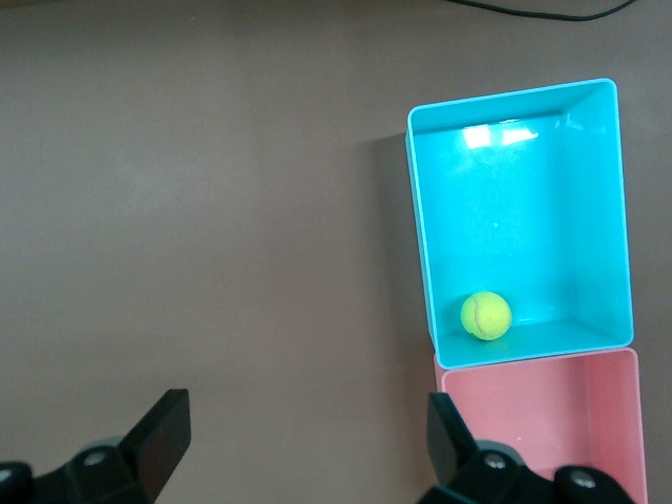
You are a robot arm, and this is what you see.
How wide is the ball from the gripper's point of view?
Approx. 6.6 centimetres.

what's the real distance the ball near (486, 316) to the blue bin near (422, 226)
Approx. 16.0 centimetres.

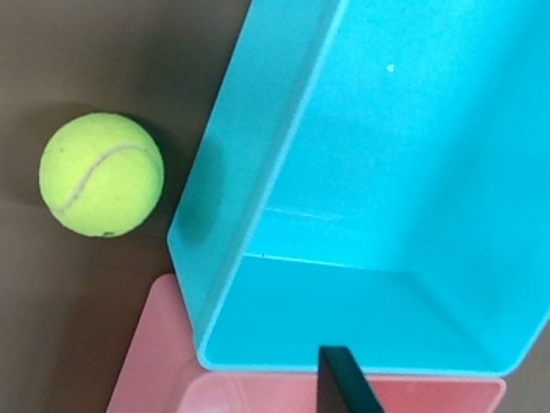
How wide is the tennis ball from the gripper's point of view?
Approx. 6.5 centimetres.

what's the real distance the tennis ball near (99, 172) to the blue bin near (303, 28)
Approx. 12.0 centimetres.

